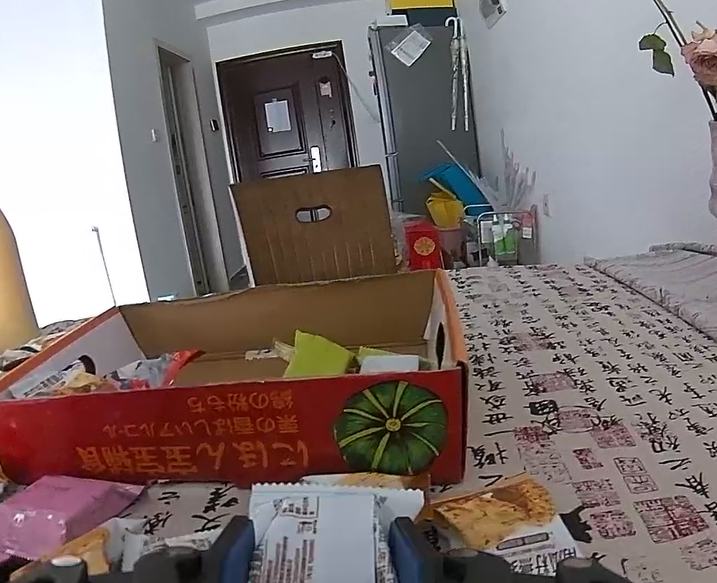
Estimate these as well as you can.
Tell me the distance from the viewpoint to the white printed wrapper @ 314,574.
A. 45 millimeters
B. 29 millimeters
C. 108 millimeters
D. 70 millimeters
C. 108 millimeters
Tell me the distance from the viewpoint to the red cardboard box @ 222,433.
A. 271 millimeters
B. 69 millimeters
C. 35 millimeters
D. 136 millimeters
A. 271 millimeters
Tell me the distance from the viewpoint to the spot at 300,3.
A. 6986 millimeters
B. 4270 millimeters
C. 2610 millimeters
D. 11429 millimeters
B. 4270 millimeters
Tell me the distance from the viewpoint to the spot at 673,323.
A. 487 millimeters
B. 732 millimeters
A. 487 millimeters
Tell me the distance from the viewpoint to the spot at 408,77.
A. 1421 millimeters
B. 6287 millimeters
C. 2989 millimeters
D. 675 millimeters
C. 2989 millimeters
